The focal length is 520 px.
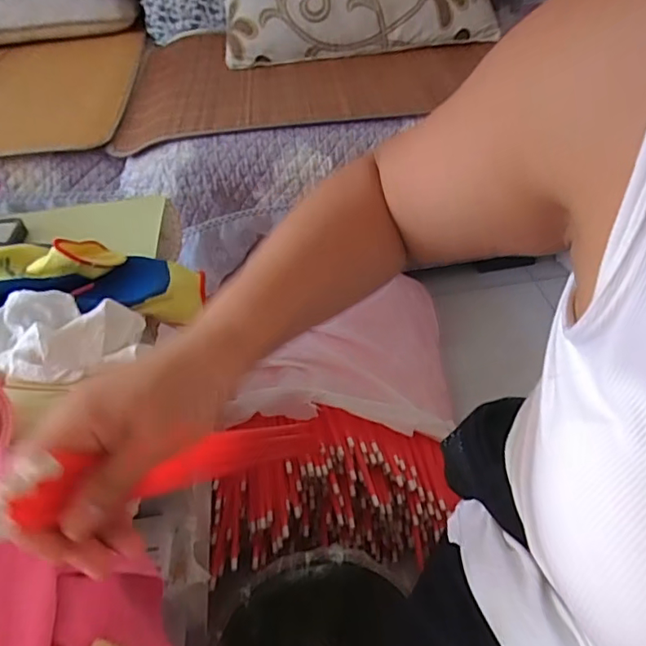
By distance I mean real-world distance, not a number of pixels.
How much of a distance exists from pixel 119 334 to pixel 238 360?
0.239 metres

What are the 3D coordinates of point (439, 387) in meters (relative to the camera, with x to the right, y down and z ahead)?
(0.213, 0.118, 0.947)

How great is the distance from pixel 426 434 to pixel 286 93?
32.68 inches

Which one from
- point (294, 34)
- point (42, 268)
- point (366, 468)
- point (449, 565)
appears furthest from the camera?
point (294, 34)

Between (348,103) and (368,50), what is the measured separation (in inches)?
5.96

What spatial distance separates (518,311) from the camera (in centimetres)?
97.5

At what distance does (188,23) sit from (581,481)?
5.041 ft

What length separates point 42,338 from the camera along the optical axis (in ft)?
1.497

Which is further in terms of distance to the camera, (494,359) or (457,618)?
(494,359)

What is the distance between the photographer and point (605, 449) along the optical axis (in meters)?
0.231

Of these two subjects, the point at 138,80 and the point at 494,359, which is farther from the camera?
the point at 138,80

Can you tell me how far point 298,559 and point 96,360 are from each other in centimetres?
30.3

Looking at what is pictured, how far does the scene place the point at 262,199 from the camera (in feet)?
3.251

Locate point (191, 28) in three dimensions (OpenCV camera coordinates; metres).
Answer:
(-0.354, -0.794, 1.406)

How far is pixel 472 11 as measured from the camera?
3.968ft

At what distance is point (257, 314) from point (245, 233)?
761mm

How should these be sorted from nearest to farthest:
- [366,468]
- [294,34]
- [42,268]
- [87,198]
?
[42,268] < [366,468] < [87,198] < [294,34]

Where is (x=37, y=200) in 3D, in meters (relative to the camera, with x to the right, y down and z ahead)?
(-0.550, -0.239, 1.041)

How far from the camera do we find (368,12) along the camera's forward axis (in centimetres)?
119.2

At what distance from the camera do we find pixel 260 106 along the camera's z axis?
3.783 ft

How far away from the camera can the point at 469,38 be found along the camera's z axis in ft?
4.102

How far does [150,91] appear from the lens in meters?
1.156

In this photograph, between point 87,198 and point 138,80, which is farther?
point 138,80
